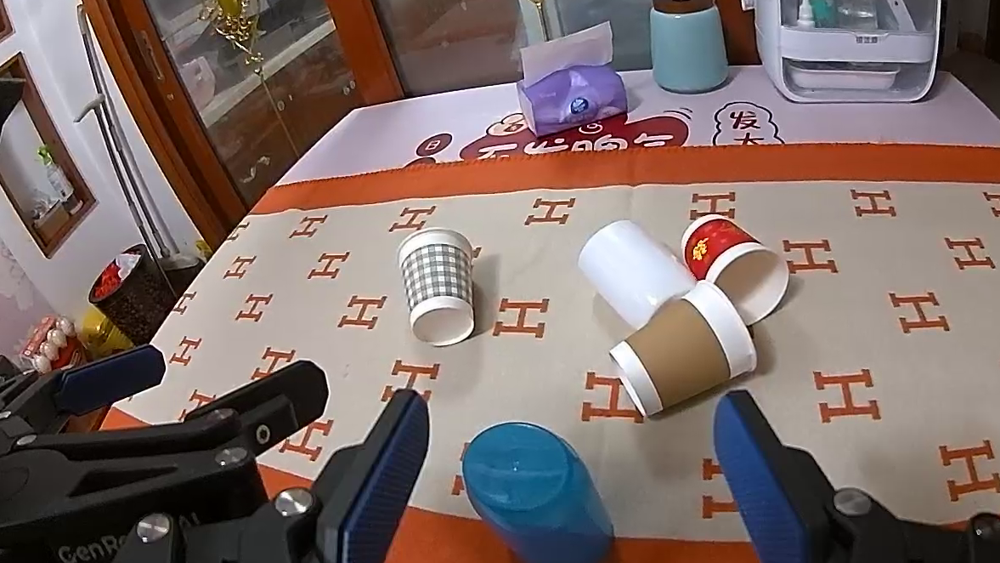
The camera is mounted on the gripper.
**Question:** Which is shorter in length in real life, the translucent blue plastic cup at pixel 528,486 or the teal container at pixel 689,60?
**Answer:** translucent blue plastic cup

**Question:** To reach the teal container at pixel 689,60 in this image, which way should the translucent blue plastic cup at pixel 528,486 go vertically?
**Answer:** up

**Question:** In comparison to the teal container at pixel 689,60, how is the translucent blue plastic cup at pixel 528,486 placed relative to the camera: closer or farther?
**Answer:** closer

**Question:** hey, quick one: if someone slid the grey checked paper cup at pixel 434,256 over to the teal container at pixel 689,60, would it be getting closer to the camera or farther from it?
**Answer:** farther

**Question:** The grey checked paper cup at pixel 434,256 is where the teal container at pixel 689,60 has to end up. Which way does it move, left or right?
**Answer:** left

